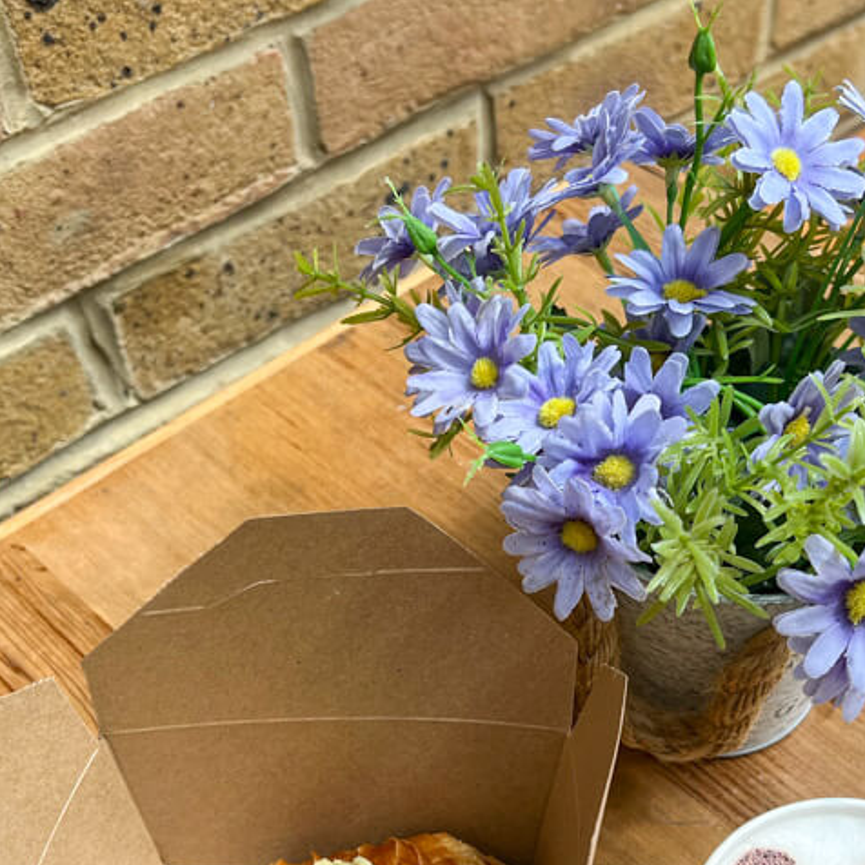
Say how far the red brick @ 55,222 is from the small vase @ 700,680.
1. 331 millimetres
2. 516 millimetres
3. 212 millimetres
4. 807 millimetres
1.
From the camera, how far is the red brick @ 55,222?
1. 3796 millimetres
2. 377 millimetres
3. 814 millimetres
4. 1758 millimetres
3.
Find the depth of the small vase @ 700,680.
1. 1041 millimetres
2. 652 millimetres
2.
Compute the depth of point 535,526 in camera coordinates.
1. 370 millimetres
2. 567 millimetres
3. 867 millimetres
2.
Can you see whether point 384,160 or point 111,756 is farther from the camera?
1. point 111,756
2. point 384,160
2.
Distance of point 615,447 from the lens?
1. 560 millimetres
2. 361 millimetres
1.
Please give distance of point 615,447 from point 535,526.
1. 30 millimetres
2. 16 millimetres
1.
